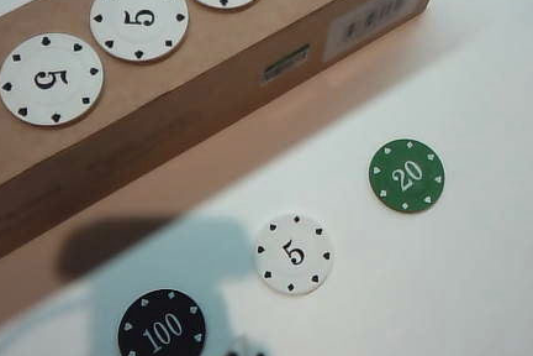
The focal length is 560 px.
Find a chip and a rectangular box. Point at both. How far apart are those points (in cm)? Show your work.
Chip: pixel (407, 176), depth ≈ 28.7 cm
Rectangular box: pixel (141, 64), depth ≈ 22.3 cm
Gap across the image ≈ 12.7 cm
Depth gap = 28.7 - 22.3 = 6.4 cm
Straight-line distance = √(gap across the image² + depth gap²) = √(12.7² + 6.4²) = 14.2 cm
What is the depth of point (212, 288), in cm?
26.5
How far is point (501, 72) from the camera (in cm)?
30.8
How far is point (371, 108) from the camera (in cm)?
29.7
